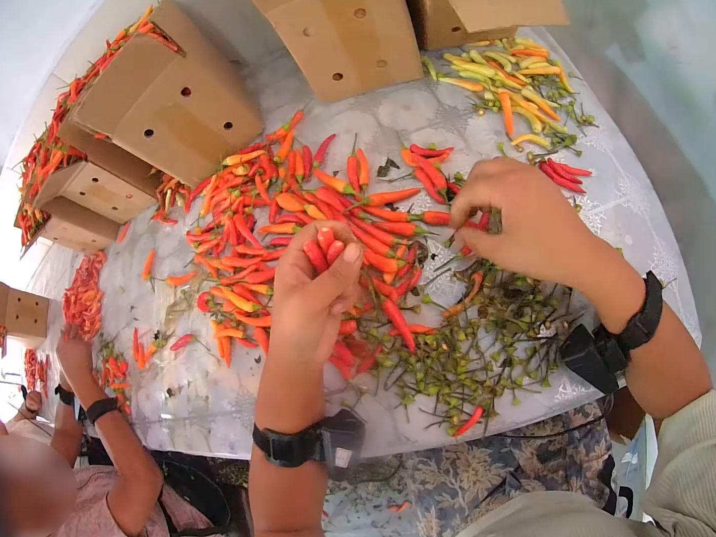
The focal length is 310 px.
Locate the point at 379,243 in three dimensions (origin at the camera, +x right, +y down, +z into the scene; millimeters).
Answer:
(22, -25, 308)

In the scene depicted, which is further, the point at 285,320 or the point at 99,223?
the point at 99,223

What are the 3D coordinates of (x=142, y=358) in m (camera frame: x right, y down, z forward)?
(-0.345, 0.138, 0.390)

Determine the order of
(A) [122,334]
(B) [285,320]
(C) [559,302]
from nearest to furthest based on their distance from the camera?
(B) [285,320], (C) [559,302], (A) [122,334]

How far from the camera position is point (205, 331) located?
363mm

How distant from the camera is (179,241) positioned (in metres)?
0.431

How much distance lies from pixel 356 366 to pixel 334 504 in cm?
97.9

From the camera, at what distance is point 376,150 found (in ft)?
1.158

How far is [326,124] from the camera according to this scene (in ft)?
1.289

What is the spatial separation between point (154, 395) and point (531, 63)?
2.395ft

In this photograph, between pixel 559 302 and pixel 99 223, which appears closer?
pixel 559 302

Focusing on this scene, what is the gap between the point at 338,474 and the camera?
0.899 meters

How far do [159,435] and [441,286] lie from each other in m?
0.455

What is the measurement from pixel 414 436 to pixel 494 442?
0.726 ft

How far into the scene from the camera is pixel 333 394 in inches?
11.37

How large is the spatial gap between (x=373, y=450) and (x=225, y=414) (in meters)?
0.188

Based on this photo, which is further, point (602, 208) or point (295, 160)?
point (295, 160)

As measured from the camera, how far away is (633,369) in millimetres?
174

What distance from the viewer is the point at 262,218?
14.90 inches

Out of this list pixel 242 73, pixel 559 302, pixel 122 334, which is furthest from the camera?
pixel 242 73

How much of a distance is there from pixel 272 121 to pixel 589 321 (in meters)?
0.495

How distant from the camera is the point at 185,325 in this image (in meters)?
0.380

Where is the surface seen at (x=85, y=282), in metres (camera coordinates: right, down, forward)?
(-0.638, 0.022, 0.513)
